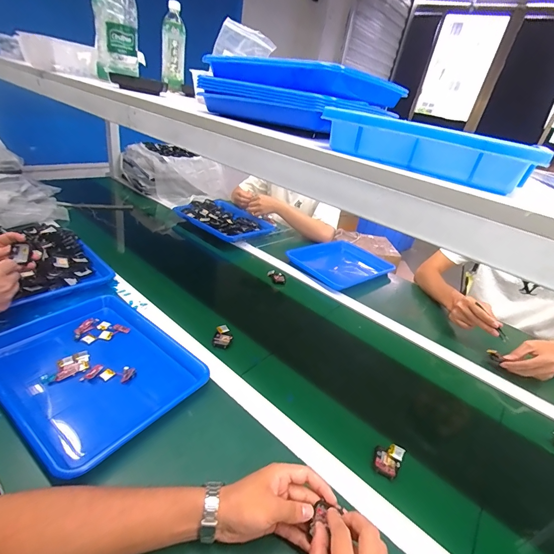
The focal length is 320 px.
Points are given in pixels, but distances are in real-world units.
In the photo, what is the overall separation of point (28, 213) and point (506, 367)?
1288 mm

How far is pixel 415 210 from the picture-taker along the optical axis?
1.046 ft

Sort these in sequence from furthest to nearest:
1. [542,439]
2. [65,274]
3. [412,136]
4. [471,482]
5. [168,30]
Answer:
[471,482] > [168,30] > [65,274] > [542,439] > [412,136]

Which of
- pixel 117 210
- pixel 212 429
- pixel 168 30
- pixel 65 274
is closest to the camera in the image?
pixel 212 429

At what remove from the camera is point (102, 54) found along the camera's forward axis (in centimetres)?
70.8

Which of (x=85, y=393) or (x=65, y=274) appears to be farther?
(x=65, y=274)

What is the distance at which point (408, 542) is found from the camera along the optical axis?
0.409 m

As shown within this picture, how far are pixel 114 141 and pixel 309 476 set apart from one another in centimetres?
147.5

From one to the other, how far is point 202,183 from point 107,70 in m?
0.633

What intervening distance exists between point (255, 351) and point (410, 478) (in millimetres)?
335

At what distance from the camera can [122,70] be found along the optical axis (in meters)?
0.726

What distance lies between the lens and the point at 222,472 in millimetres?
467

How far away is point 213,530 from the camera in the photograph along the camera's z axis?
34.8 cm

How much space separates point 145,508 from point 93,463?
4.27 inches

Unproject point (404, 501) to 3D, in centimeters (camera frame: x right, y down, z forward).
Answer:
(18.0, 31.7, 45.4)

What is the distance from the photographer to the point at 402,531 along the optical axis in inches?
16.52

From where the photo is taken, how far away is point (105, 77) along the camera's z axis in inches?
30.30

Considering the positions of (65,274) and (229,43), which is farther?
(65,274)

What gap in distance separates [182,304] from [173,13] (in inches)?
32.32

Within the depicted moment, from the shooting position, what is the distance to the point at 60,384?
518 mm

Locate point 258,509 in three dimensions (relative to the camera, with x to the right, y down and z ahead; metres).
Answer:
(-0.020, 0.254, 0.352)

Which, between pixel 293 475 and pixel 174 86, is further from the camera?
pixel 174 86

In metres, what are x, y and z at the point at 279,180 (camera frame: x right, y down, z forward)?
(0.003, -0.127, 0.424)
